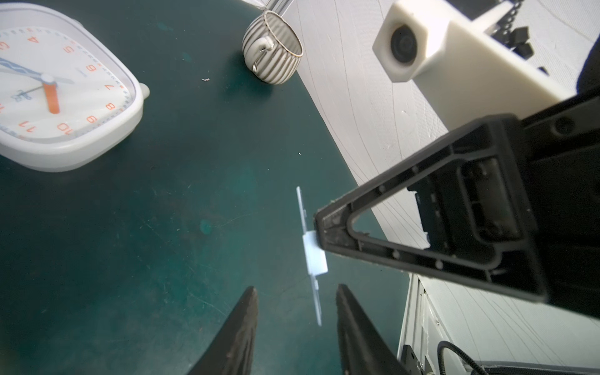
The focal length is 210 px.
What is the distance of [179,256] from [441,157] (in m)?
0.202

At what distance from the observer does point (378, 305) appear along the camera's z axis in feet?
1.227

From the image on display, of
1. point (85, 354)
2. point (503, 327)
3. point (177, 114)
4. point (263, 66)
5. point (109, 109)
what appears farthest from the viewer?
point (503, 327)

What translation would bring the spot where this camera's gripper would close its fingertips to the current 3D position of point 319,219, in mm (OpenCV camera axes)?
(9, -36, -9)

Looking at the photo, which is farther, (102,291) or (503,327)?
(503,327)

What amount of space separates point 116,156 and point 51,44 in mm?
76

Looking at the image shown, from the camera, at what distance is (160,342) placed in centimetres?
15.4

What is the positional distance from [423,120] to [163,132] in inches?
18.91

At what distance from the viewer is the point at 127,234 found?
164mm

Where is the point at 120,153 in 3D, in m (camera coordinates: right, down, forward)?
(-0.153, -0.023, 0.181)

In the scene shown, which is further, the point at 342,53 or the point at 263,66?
the point at 342,53

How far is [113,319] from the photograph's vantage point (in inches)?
5.56

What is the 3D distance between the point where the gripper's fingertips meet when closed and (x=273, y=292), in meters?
0.158

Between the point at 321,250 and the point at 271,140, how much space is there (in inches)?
10.62

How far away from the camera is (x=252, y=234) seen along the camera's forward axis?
245mm

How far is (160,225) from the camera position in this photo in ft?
0.598

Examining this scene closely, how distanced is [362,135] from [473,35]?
439 millimetres

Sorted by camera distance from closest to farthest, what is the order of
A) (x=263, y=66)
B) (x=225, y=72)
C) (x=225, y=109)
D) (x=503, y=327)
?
1. (x=225, y=109)
2. (x=225, y=72)
3. (x=263, y=66)
4. (x=503, y=327)

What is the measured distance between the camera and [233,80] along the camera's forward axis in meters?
0.326

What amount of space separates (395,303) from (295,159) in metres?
0.339

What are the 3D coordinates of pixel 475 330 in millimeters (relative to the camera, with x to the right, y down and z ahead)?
(442, 345, 518)

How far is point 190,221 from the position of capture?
20.1cm

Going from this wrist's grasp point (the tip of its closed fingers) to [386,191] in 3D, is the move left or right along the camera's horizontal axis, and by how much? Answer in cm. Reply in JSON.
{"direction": "right", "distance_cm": 3.7}

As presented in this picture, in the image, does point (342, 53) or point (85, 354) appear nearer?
point (85, 354)

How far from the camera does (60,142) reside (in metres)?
0.128

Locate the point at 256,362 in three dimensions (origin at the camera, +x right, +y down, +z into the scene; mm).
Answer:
(-39, 158, 195)

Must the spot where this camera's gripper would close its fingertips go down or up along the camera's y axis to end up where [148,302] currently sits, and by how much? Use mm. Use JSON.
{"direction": "down", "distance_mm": 35}
